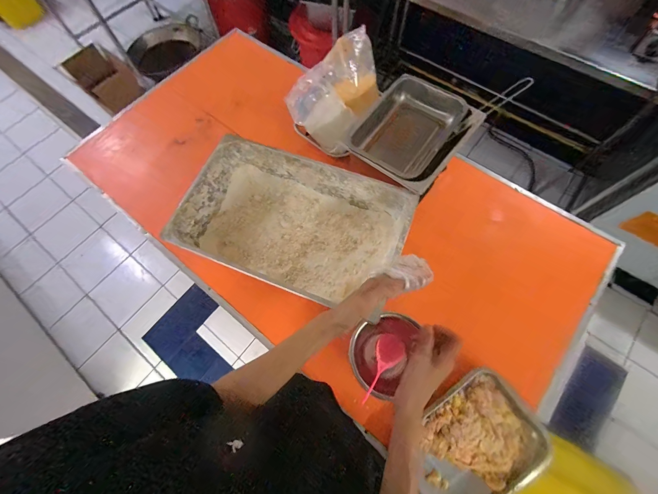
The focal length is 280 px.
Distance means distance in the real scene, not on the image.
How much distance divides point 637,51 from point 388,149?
100.6 cm

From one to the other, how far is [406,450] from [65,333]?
6.246 feet

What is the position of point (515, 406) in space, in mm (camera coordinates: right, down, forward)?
(407, 346, 616)

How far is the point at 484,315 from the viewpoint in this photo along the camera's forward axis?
0.78m

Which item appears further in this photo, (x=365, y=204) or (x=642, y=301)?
(x=642, y=301)

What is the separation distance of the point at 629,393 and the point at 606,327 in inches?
15.10

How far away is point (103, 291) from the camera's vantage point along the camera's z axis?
1.63 m

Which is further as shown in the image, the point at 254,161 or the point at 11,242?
the point at 11,242

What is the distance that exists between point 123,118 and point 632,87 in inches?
72.02

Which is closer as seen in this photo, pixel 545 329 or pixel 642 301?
pixel 545 329

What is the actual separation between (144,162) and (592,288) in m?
1.35

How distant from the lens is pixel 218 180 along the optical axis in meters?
0.74

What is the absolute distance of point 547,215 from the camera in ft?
2.57

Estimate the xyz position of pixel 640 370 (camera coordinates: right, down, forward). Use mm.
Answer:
(1625, 644, 1475)

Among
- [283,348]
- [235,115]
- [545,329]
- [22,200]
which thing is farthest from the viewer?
[22,200]

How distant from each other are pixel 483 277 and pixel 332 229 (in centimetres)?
45.1

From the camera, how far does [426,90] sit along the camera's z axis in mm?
838

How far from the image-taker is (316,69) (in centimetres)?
80.7

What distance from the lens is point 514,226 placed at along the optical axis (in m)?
0.80

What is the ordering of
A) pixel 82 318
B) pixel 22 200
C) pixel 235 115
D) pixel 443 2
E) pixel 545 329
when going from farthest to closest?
pixel 22 200 > pixel 82 318 > pixel 443 2 > pixel 235 115 > pixel 545 329

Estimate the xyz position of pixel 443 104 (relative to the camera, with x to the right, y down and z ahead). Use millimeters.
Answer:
(342, -424, 845)

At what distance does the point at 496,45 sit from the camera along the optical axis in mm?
1414

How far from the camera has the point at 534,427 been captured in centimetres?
60.4
